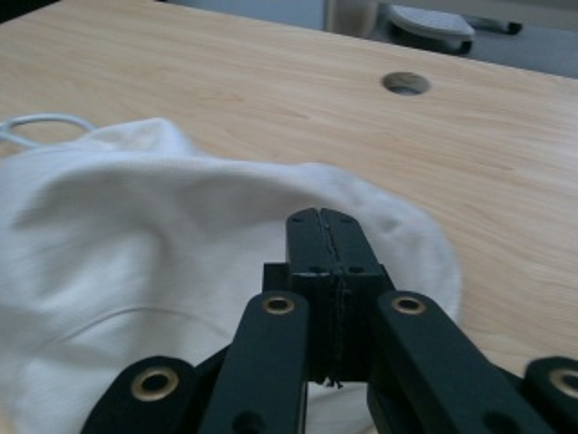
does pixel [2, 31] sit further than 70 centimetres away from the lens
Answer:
No.
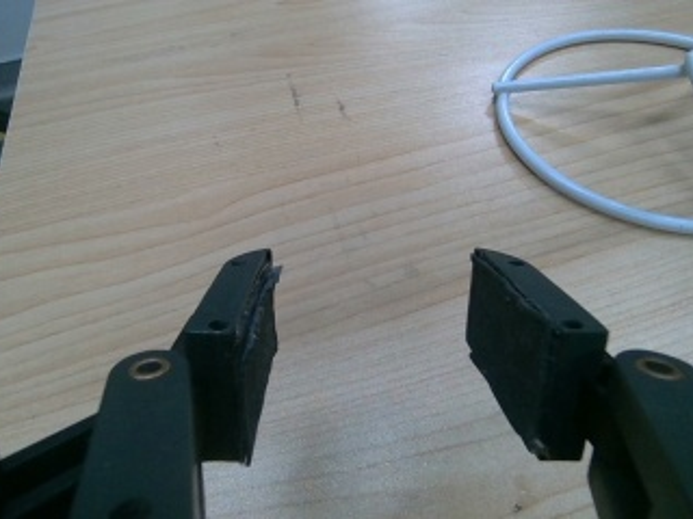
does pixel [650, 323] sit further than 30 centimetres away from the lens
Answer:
No.
